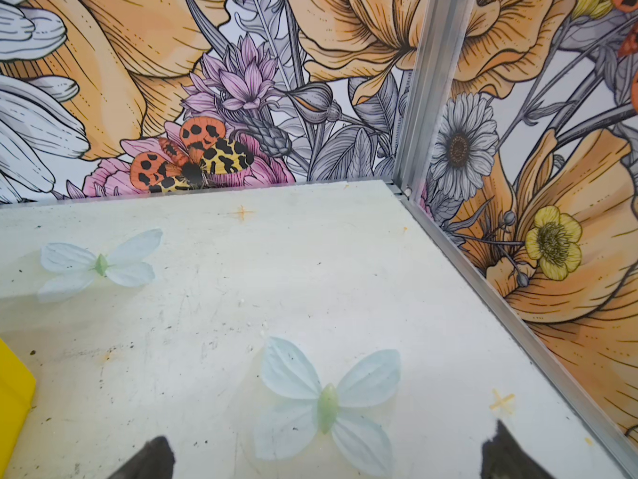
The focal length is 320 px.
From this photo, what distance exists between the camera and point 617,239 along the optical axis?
24.7 centimetres

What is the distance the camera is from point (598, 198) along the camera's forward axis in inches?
10.26

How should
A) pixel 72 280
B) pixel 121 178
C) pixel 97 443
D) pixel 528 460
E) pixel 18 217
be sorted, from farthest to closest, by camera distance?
pixel 121 178
pixel 18 217
pixel 72 280
pixel 97 443
pixel 528 460

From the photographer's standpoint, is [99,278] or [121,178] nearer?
[99,278]

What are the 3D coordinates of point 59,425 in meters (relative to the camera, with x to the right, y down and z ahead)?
(-0.157, 0.106, 0.187)

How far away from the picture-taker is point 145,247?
0.318 meters

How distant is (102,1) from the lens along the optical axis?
0.324 m

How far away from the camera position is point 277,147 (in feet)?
1.454

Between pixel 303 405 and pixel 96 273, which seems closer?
pixel 303 405

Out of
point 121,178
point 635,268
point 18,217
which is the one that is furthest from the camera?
point 121,178

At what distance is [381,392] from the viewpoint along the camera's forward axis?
21.4 centimetres

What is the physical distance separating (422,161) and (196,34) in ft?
1.071

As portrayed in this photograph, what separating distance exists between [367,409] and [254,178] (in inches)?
13.29

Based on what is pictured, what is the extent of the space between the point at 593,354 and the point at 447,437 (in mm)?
185

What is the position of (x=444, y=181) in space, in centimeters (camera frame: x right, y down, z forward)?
(18.2, -7.6, 45.8)

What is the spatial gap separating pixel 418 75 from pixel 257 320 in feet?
1.214

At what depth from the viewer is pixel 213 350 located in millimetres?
234

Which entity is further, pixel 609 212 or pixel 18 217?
pixel 18 217

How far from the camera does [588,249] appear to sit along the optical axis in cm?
27.0

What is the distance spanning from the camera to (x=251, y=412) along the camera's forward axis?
19.9 centimetres

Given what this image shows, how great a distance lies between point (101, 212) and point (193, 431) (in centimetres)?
27.1

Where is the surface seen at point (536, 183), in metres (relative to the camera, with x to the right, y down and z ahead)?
(0.219, -0.052, 0.316)

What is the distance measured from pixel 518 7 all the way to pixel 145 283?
430mm
